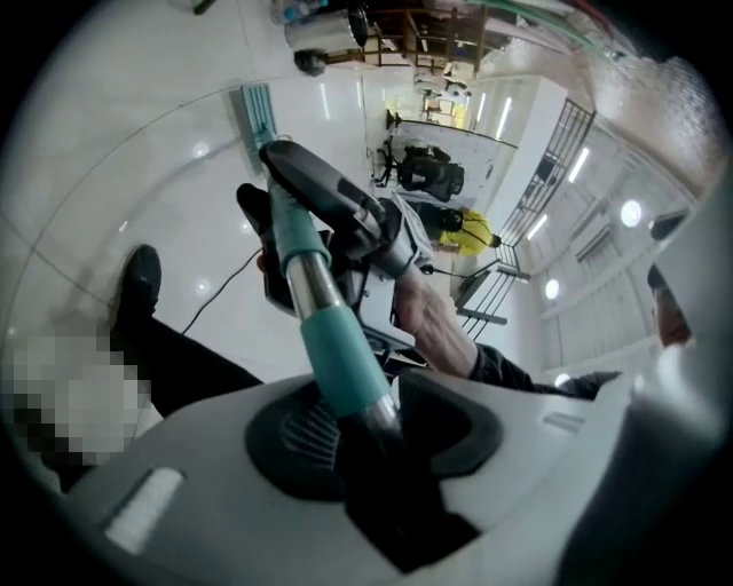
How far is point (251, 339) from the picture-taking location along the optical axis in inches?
26.91

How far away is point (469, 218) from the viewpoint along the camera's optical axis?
66.02 inches

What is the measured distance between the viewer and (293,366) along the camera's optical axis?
1.046 meters

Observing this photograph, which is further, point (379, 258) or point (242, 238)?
point (242, 238)

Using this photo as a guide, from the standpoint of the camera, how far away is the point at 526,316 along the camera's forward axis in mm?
3408

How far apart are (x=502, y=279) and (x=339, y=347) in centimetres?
519.4

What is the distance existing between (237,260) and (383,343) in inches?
26.36

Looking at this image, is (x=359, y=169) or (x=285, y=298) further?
(x=359, y=169)

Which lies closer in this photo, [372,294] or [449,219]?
[372,294]

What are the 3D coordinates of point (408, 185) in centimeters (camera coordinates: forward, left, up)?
(195.8, -50.9, 133.7)

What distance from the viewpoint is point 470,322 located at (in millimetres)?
3441

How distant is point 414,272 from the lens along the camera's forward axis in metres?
0.194

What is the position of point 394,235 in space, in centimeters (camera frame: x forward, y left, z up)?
(14.3, -2.3, 4.8)

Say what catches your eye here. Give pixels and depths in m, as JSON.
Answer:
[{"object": "teal sleeve", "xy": [340, 355], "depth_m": 0.083}]

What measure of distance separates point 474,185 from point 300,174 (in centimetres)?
387.4

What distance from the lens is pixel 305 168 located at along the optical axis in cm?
10.1

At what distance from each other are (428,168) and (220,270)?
6.931ft

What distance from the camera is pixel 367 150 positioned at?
4.903 ft
